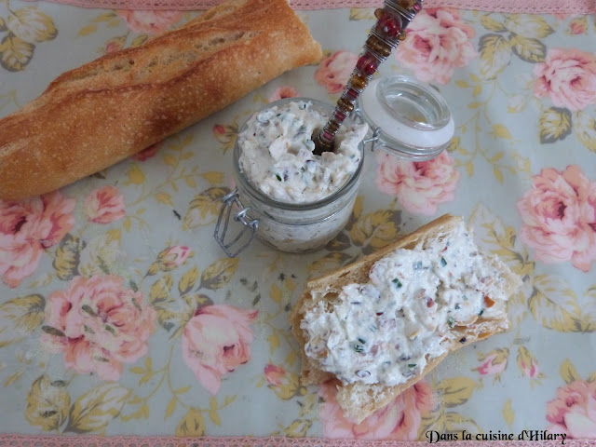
is the glass jar lid further away than 80 cm from cam
Answer yes or no.
no
I need the actual distance from the metal wire clasp located at <237, 218> to the jar filled with spread located at <327, 179>, not the on-screen one. Give it in cm. Just the number.
5.4
Distance of the jar filled with spread located at <327, 179> from the lens (cm)? Just the number.
35.0
Tell me the distance from the camera to the white cheese spread located at <403, 310>. Give it in cm. Just the number.
36.4
How far from the camera would you say the baguette located at <358, 273> is (cm)? Just the number.
38.6
